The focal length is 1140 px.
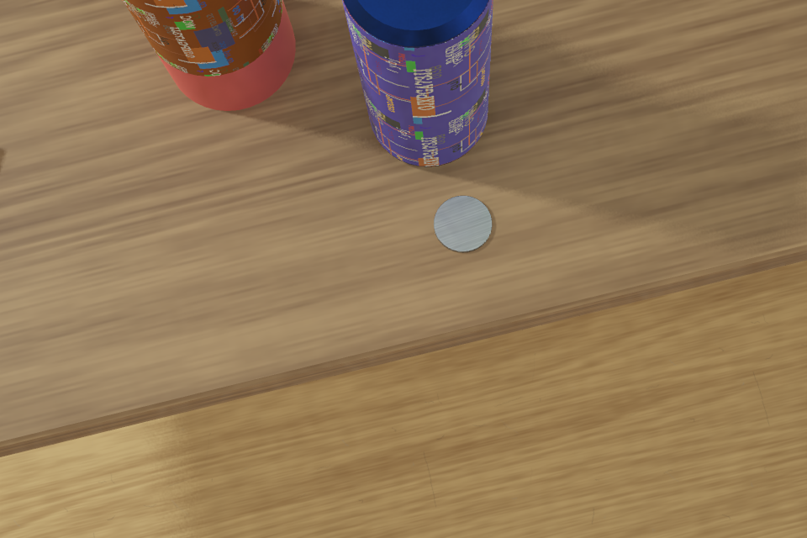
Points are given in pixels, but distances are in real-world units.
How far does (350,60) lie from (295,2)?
1.55 inches

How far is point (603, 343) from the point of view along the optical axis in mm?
1167

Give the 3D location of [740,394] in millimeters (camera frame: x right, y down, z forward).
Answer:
(339, 126, 1148)

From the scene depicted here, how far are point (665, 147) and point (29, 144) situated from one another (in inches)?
11.31

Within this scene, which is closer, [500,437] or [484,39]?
[484,39]

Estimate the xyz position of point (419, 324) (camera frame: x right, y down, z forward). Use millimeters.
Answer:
(7, 24, 493)

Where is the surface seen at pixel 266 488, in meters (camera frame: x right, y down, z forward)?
(-0.139, 0.222, 1.151)

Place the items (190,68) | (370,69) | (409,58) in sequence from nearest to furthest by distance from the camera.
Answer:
(409,58) → (370,69) → (190,68)

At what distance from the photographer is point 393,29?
38.1cm

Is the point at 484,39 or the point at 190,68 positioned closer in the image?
the point at 484,39

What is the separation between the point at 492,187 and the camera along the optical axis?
19.89 inches

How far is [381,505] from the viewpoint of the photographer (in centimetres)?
114.1

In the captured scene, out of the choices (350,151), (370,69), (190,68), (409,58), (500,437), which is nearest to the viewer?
(409,58)

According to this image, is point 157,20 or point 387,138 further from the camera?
point 387,138

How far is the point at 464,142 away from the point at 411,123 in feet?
0.140

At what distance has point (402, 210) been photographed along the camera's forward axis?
1.657ft

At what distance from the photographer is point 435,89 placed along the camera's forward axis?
16.53 inches

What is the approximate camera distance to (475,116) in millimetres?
471

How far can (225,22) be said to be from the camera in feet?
1.447

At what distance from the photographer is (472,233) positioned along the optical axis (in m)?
0.499

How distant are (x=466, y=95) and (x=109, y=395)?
201 millimetres

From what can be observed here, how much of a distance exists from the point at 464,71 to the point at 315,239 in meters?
0.122

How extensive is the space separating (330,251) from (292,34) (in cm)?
10.3
